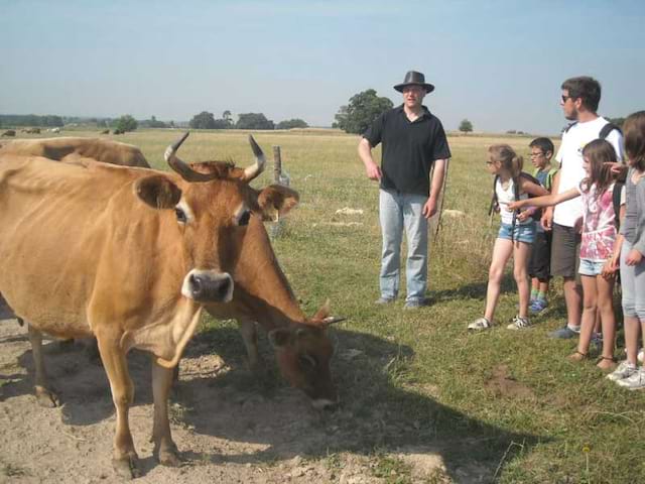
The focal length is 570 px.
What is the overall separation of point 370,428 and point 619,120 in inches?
512

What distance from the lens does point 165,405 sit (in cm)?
445

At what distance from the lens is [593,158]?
522cm

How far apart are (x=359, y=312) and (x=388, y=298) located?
1.79ft

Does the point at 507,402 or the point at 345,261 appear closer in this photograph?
the point at 507,402

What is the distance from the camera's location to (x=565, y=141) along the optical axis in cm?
604

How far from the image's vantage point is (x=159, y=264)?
13.4ft

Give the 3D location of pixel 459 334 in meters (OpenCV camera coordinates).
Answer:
(1.57, 1.06, 6.57)

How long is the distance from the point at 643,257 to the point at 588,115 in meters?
1.82

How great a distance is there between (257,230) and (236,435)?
6.37 feet

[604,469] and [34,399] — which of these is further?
[34,399]

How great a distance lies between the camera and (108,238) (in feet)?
13.9

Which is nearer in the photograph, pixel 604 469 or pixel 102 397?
pixel 604 469

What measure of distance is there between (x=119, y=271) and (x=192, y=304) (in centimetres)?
56

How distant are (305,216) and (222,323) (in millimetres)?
7642

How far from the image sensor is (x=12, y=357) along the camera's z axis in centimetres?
621

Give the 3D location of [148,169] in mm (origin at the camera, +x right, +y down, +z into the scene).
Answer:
(-1598, -662, 5250)

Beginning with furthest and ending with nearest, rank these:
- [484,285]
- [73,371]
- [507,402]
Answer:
[484,285] → [73,371] → [507,402]

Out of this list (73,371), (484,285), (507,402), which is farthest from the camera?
(484,285)

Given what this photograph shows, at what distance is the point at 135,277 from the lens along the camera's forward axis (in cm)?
402

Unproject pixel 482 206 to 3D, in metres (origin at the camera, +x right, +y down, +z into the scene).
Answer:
(4.85, -1.09, 17.36)

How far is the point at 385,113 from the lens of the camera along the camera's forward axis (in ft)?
24.5

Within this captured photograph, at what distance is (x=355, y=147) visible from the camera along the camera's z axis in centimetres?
5456
